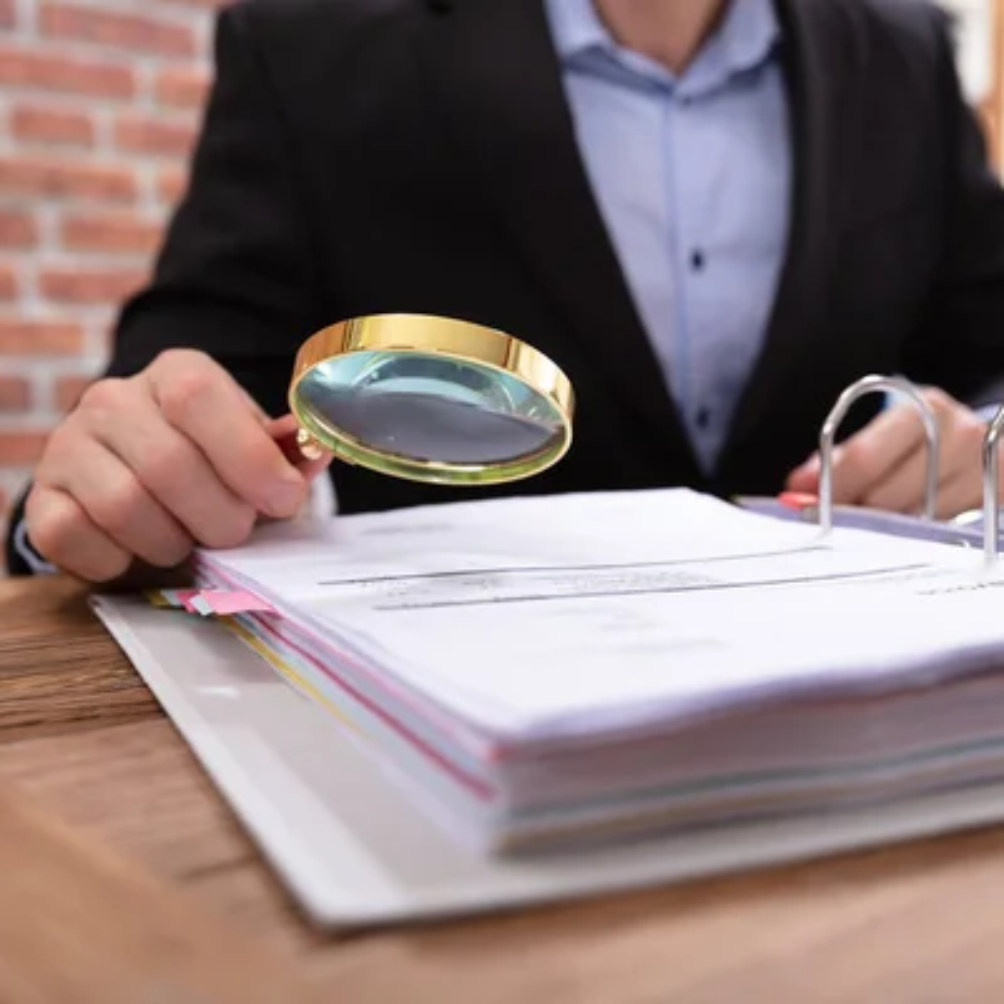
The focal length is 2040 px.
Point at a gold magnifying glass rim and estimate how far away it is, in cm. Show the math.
Location: (432, 345)
Opposite edges: (294, 375), (573, 405)
Size in the image = √((573 - 294)² + (405 - 375)²) = 281 px
Physical size ≈ 9.8 cm
Depth = focal length · physical size / size in the image = 2040 · 9.8 / 281 = 71.1 cm
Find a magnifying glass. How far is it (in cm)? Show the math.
Location: (430, 400)
Opposite edges: (292, 380), (571, 420)
Size in the image = √((571 - 292)² + (420 - 380)²) = 282 px
Physical size ≈ 10.4 cm
Depth = focal length · physical size / size in the image = 2040 · 10.4 / 282 = 75.2 cm
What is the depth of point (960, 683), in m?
0.584
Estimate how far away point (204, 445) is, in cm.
83.1
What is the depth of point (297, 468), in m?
0.844
